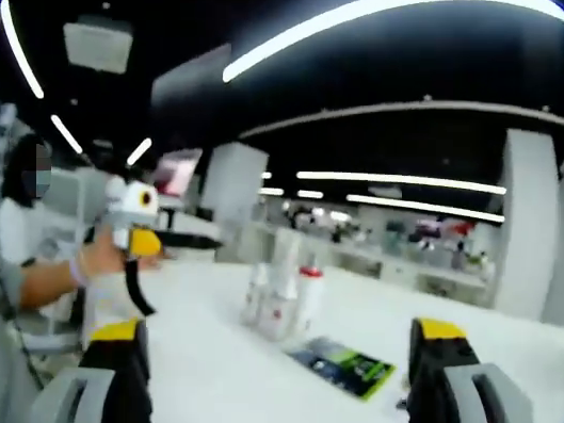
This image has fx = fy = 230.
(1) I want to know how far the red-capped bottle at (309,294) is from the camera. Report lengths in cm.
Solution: around 36.5 centimeters
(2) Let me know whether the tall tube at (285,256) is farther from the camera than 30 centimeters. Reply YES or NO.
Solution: YES
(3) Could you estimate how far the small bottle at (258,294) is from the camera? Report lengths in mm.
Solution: around 379 millimeters
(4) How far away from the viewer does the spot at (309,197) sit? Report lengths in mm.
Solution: around 5460 millimeters
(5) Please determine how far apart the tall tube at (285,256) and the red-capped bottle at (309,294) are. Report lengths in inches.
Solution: around 3.5 inches
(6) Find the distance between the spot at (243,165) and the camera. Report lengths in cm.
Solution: around 501.8 centimeters
